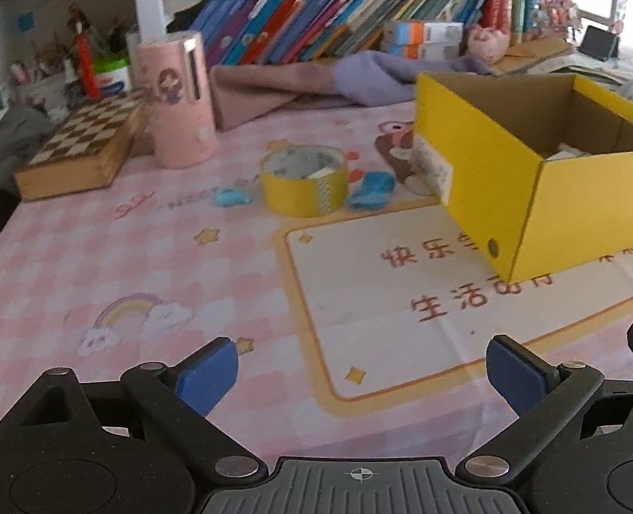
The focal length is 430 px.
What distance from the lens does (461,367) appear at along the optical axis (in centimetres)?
28.3

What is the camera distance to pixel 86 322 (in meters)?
0.334

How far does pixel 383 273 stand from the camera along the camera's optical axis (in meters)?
0.362

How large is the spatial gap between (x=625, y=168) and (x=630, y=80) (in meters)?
0.466

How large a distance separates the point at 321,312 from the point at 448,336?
3.91 inches

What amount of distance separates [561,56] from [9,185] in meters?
0.953

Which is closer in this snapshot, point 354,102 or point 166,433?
point 166,433

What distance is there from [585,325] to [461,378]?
0.124 m

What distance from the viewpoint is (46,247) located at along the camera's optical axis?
0.420 m

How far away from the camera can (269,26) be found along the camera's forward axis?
27.65 inches

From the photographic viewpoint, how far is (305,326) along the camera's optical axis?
1.059 ft

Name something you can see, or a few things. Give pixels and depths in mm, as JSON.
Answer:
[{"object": "pink cylinder", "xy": [177, 101], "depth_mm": 474}, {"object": "table", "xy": [144, 256], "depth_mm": 399}, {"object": "folded chessboard", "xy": [81, 152], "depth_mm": 485}, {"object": "purple cloth", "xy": [317, 81], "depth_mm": 629}]

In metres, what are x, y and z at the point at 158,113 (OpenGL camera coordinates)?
(-0.200, 0.174, -0.483)

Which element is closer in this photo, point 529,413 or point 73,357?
point 529,413

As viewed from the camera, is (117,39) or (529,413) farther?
(117,39)

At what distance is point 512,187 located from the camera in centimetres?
30.4

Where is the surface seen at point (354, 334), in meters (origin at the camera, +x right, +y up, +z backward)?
(0.028, -0.058, -0.314)

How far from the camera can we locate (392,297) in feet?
1.117
